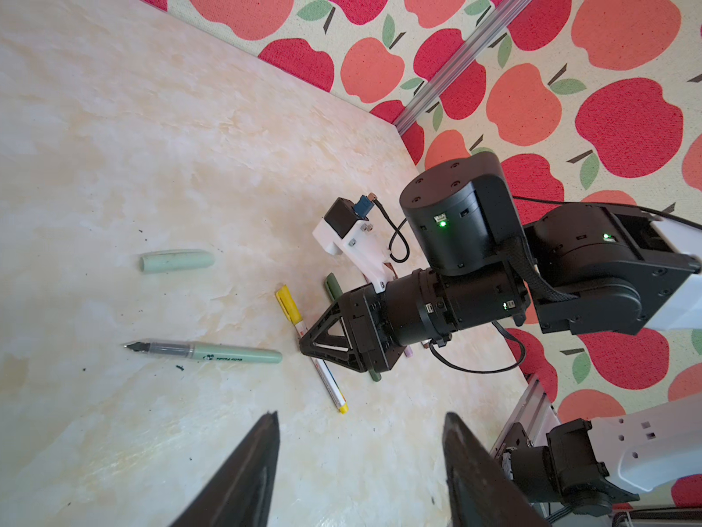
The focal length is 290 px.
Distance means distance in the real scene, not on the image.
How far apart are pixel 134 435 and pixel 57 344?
0.076 metres

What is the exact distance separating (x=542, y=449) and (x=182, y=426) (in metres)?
0.464

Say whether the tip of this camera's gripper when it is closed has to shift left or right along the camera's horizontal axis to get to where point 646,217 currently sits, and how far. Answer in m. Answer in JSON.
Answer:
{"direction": "right", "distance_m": 0.212}

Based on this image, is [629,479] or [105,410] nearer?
[105,410]

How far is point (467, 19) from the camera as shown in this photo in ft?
2.227

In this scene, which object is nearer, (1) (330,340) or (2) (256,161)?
(1) (330,340)

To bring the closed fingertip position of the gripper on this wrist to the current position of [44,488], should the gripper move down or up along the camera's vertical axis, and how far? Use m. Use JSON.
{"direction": "down", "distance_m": 0.070}

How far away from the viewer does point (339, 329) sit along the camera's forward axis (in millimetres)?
320

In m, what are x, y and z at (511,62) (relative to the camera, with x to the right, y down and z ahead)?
(0.386, -0.452, 0.686)

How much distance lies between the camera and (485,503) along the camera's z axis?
6.4 centimetres

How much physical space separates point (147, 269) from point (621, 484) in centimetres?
53.7

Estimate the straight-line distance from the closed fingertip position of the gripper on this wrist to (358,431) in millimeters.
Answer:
254

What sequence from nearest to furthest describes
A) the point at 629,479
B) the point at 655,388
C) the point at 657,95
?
1. the point at 629,479
2. the point at 657,95
3. the point at 655,388

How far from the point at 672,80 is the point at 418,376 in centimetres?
67.7

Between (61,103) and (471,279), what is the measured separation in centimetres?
38.7

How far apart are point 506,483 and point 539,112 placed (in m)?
0.801

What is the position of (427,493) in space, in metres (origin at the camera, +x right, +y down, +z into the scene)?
(0.089, 0.247, 0.342)

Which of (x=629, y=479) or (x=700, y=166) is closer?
(x=629, y=479)

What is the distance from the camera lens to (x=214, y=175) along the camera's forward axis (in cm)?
34.7

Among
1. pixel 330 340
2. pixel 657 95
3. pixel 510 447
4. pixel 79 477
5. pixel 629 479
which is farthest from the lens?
pixel 657 95

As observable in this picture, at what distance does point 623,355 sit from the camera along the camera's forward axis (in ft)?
1.927

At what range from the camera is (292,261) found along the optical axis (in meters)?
0.367

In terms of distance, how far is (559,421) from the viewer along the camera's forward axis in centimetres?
65.7

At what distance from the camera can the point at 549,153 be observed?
2.121ft

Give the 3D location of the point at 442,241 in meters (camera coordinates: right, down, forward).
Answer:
(0.061, -0.014, 0.194)

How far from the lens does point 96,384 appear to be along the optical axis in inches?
8.14

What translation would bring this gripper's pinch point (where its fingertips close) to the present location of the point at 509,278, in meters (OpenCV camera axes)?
(0.113, -0.039, 0.116)
